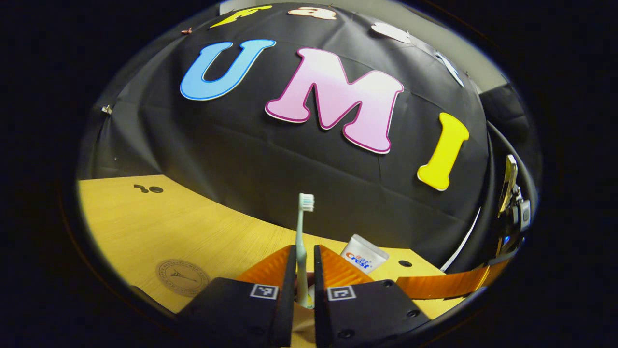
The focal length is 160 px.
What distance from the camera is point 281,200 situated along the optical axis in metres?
0.44

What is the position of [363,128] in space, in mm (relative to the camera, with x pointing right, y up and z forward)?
(151, 152, 386)

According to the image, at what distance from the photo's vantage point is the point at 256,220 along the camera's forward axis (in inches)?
17.89

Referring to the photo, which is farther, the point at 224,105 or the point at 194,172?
the point at 194,172

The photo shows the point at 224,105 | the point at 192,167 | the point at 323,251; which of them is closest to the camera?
the point at 323,251

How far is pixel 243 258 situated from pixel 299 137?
351mm

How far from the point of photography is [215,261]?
8.06 inches

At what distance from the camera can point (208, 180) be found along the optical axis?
431mm

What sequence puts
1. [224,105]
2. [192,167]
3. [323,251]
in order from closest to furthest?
[323,251] → [224,105] → [192,167]

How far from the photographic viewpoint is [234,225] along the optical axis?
36.7 centimetres

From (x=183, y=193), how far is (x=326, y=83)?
23.68 inches

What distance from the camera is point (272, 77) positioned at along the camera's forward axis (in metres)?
0.34

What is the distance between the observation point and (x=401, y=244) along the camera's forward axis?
482 mm

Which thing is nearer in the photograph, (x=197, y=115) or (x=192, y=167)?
(x=197, y=115)

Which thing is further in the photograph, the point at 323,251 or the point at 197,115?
the point at 197,115

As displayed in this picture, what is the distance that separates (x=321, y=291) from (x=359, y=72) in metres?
0.54

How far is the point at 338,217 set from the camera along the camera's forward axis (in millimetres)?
452

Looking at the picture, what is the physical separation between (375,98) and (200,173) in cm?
61.0

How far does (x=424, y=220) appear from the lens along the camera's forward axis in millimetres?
455

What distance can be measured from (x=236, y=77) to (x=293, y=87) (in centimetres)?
18.6

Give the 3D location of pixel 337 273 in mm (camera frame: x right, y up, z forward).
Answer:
(20, -76, 88)

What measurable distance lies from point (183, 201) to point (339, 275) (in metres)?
0.48

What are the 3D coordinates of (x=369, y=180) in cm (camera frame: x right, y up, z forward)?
(17.3, -1.0, 41.9)
